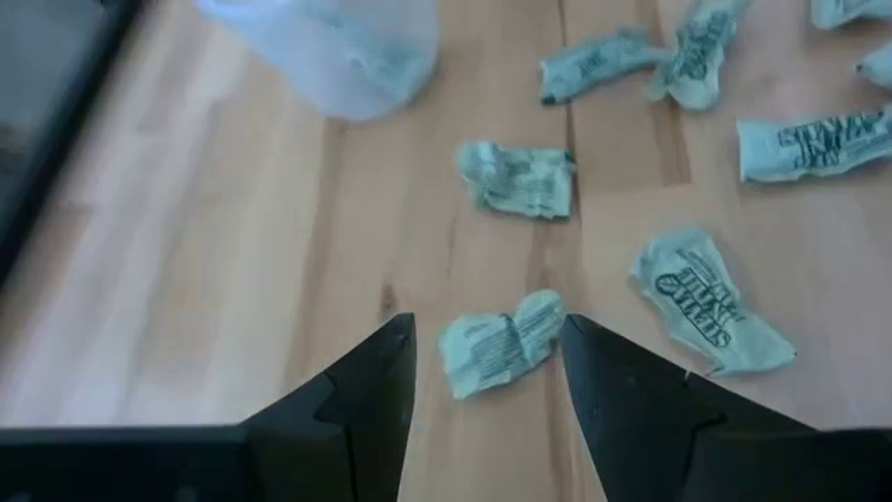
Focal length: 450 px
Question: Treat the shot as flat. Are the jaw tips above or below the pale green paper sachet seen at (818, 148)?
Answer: below

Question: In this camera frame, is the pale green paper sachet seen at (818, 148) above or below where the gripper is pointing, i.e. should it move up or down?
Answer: up

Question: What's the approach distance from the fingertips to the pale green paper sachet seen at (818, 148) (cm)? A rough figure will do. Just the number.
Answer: 6

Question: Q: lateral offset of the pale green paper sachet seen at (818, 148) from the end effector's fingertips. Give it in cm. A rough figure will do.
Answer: 12 right

